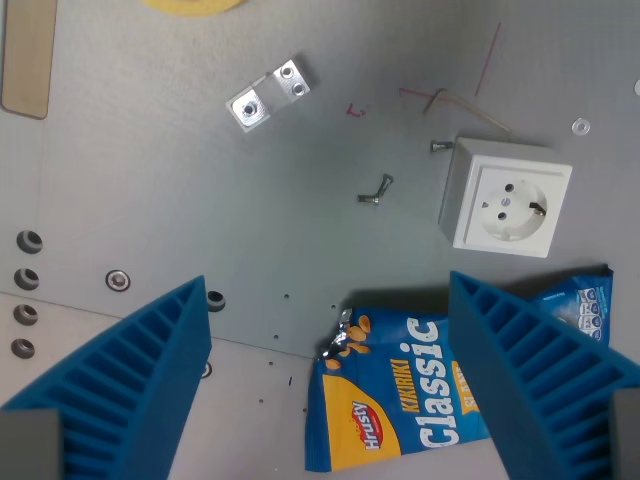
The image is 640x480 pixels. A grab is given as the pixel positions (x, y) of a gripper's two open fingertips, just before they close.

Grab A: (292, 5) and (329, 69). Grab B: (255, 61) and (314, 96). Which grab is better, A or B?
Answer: B

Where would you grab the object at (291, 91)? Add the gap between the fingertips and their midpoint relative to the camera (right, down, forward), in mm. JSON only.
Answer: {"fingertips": [[249, 62], [289, 121]], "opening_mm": 44, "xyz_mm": [-35, -99, 391]}

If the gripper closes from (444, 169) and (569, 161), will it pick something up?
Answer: Yes

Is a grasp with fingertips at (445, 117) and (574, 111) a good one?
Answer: No

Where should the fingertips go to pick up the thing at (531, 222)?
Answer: [[436, 186], [564, 202]]

